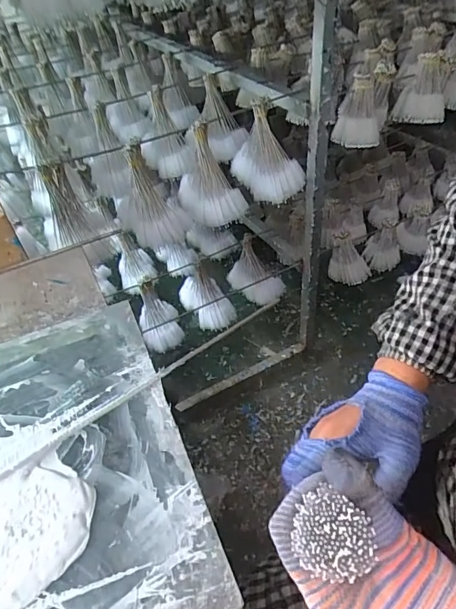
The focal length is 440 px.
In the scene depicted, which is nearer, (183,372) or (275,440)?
(275,440)

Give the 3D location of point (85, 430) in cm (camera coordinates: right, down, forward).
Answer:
(-13.2, 11.7, 40.9)

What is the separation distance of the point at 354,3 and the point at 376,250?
780 mm

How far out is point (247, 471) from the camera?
107.8cm

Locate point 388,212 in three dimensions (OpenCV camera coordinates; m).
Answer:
(0.476, -0.271, 1.303)

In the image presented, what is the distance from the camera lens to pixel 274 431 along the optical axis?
114.9 cm

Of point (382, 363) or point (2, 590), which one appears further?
point (382, 363)

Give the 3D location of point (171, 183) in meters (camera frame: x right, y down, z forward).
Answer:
(-0.138, -0.298, 1.082)

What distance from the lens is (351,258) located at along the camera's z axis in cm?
116.4

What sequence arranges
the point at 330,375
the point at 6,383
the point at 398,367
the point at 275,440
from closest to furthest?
the point at 398,367
the point at 6,383
the point at 275,440
the point at 330,375

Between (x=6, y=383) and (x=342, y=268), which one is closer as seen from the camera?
(x=6, y=383)

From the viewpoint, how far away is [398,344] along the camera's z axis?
401mm

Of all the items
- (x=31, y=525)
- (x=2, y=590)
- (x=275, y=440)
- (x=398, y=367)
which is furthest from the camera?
(x=275, y=440)

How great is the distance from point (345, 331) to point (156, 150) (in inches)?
30.16

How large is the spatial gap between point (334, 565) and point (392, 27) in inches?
55.03

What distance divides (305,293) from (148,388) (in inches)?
30.17

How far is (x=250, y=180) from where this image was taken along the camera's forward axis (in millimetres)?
969

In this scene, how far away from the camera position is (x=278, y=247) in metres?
1.200

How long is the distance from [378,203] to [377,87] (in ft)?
1.595

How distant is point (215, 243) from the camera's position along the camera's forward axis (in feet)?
4.591

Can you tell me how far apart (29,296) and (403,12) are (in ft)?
4.343

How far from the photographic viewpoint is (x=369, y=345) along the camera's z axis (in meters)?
1.325

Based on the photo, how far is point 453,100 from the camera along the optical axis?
100.5cm
